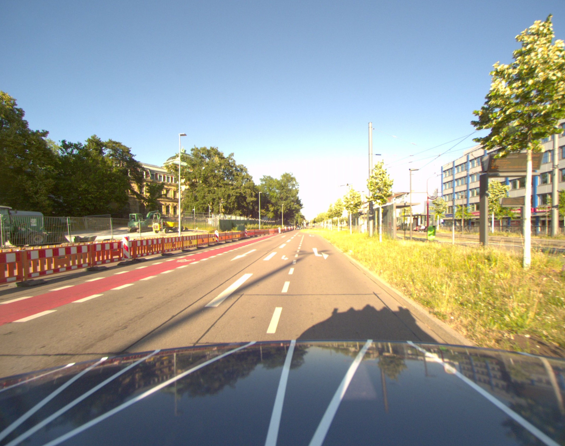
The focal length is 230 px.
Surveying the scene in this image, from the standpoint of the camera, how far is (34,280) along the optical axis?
24.5 feet

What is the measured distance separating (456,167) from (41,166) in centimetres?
8045

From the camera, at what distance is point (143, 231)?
32148mm

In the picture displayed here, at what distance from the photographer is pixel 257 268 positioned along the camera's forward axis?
9.02 meters

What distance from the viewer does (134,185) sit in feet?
237

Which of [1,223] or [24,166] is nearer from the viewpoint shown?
[1,223]

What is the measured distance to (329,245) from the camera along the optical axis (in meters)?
17.4

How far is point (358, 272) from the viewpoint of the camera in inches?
294

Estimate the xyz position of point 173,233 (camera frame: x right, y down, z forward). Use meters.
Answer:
(-14.71, 1.46, 31.56)

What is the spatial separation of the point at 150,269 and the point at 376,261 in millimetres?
9359

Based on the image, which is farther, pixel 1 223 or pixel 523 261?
pixel 1 223

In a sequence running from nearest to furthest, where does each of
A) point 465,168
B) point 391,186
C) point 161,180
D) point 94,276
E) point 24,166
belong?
point 94,276, point 391,186, point 24,166, point 465,168, point 161,180

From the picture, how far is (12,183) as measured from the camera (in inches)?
1277

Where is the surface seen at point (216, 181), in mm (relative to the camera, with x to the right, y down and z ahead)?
(-16929, -10679, 59294)

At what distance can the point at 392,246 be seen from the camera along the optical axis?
41.2 ft

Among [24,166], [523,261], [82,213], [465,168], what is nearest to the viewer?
[523,261]

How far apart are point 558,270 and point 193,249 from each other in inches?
722

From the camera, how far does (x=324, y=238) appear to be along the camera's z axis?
2367 centimetres

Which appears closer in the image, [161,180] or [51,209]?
[51,209]

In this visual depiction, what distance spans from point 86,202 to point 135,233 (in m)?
10.2

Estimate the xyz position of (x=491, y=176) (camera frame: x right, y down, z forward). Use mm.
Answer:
(7307, -1627, 7531)

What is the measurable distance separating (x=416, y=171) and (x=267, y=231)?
31472 mm

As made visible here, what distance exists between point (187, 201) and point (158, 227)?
136 ft
